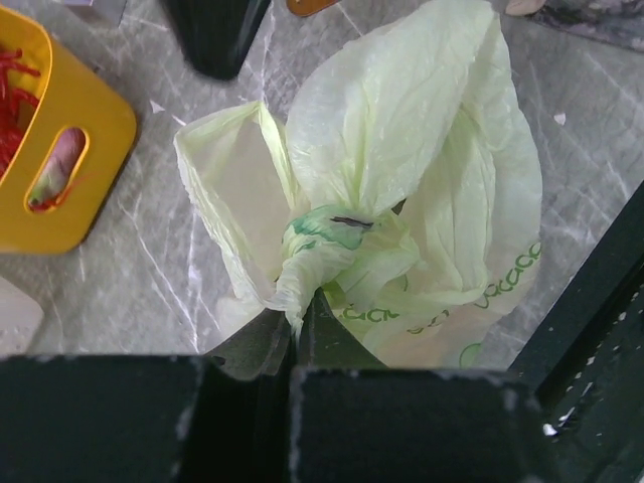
the spot at (156, 93) distance to camera: 42cm
depth to the spot at (596, 453): 26cm
camera range to the spot at (369, 258): 14cm
